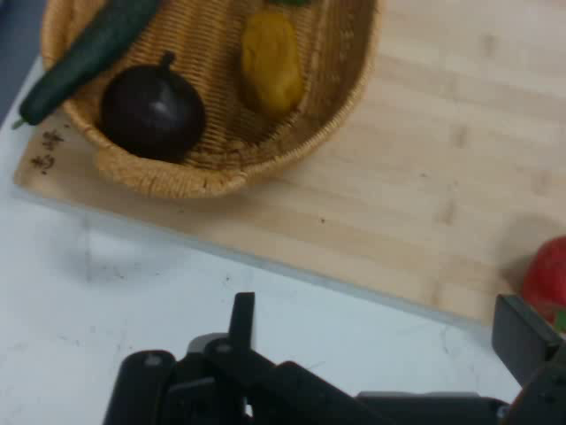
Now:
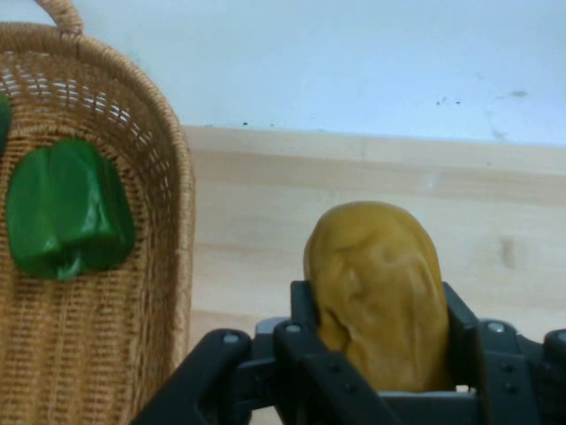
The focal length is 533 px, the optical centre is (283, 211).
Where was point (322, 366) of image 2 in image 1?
on the gripper
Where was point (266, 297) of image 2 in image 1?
[412, 49]
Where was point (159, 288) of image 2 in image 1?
[340, 22]
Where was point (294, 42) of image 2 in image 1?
out of view
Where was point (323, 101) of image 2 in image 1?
out of view
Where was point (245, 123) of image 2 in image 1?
out of view
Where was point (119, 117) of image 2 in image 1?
out of view
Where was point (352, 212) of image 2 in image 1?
out of view
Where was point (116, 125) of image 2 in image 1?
out of view
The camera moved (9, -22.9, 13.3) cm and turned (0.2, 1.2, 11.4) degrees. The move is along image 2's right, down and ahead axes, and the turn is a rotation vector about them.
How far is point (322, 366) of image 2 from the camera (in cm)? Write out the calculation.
Same point in image 1: it moves with the camera, so can't triangulate
Depth by eye ≈ 10.9 cm
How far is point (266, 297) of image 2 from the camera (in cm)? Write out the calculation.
Same point in image 1: (412, 49)
Lens distortion: small
Corrected for the turn = (412, 49) rotated by (-0.2, -1.2, -11.4) degrees = (366, 31)
Parallax in y = 31 - 297 = -266 px
Pixels from centre = 31 - 211 = -180 px
Depth = (focal length * move down - pixels from centre * move ahead) / parallax = (533 * (-22.9) - (-180) * 13.3) / (-266) = (-12205.7 - (-2394)) / (-266) = -9811.7 / (-266) = 36.9 cm
